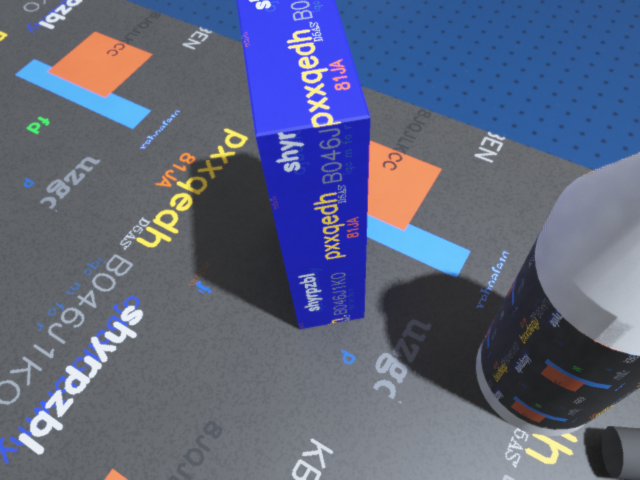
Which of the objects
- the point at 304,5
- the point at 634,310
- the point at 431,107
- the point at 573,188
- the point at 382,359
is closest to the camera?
the point at 634,310

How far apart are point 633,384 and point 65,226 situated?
0.354m

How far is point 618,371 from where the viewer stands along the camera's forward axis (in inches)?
7.94

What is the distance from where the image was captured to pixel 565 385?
22.8cm

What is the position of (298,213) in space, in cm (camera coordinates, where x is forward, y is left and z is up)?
(22.8, 0.9, 1.1)

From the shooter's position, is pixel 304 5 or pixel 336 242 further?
pixel 336 242

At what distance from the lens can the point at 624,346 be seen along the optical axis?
0.185m

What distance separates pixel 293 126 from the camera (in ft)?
0.613

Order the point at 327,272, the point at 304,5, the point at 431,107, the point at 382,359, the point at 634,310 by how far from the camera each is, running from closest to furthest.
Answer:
the point at 634,310 < the point at 304,5 < the point at 327,272 < the point at 382,359 < the point at 431,107

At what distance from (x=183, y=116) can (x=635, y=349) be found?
0.358 metres

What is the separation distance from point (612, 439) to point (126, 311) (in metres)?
0.285

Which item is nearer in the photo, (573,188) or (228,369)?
(573,188)

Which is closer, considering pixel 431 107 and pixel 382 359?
pixel 382 359

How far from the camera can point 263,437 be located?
298mm

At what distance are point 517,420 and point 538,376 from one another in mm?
61

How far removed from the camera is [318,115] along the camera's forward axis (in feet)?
0.620

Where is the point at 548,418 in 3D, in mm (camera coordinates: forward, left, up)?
(264, -112, -87)

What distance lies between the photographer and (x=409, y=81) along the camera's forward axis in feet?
4.614

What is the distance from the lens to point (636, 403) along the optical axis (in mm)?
297

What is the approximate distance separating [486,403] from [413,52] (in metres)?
1.318

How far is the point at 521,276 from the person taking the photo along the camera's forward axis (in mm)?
228

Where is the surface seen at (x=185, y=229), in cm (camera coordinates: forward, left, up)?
(37.5, 9.3, 0.7)

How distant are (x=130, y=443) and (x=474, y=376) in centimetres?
19.7
